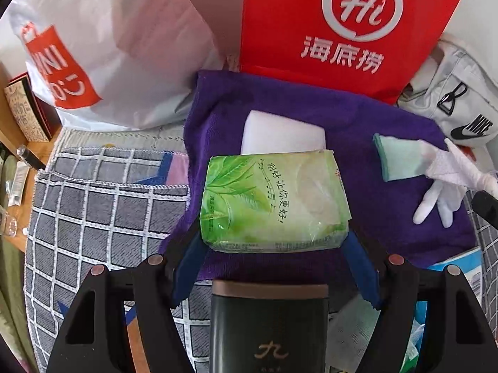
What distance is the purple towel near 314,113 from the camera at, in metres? 0.253 metres
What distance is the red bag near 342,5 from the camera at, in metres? 0.158 metres
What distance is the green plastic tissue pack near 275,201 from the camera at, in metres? 0.105 metres
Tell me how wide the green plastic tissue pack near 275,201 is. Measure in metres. 0.075 metres
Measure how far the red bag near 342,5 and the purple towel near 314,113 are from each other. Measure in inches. 5.2 inches
